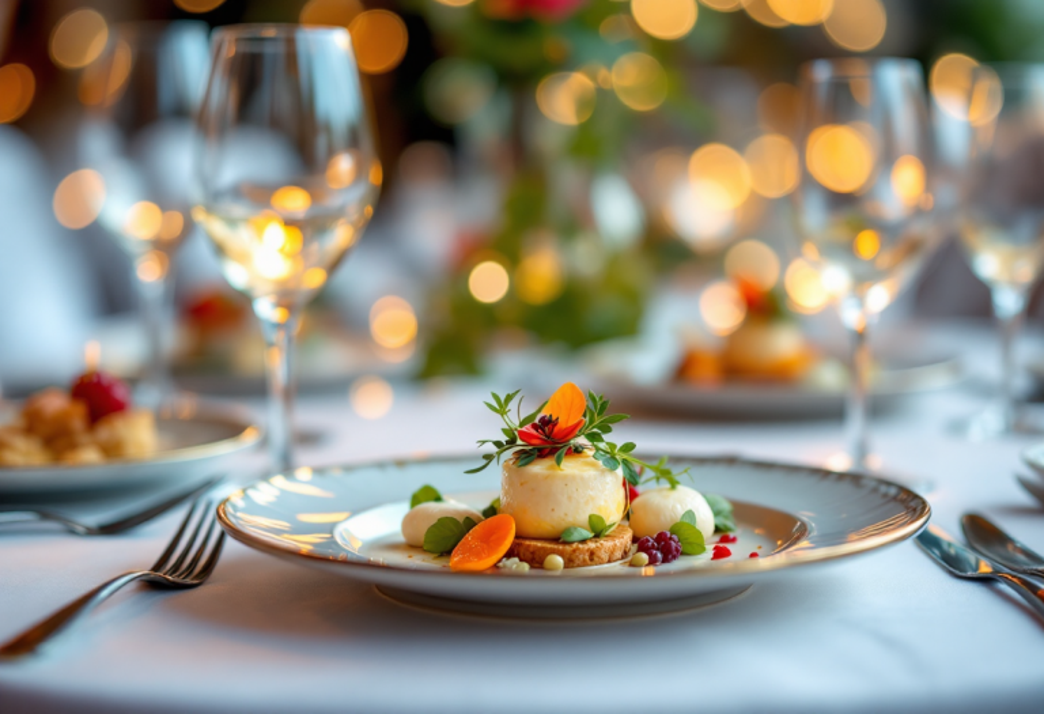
camera distance the blurred background plate at (755, 399) minus the plated dessert at (570, 499) (inches)	17
nearest to cam (the herb garnish at (570, 434)|point (471, 104))	herb garnish at (570, 434)
the white mousse round at (560, 495) camera range (inches)	26
point (870, 83) camera depth (inches)	35
range to point (519, 8) (inches)	53
Euclidean the herb garnish at (570, 434)–the blurred background plate at (755, 399) (inches)	16
point (577, 25) z-depth (inches)	55
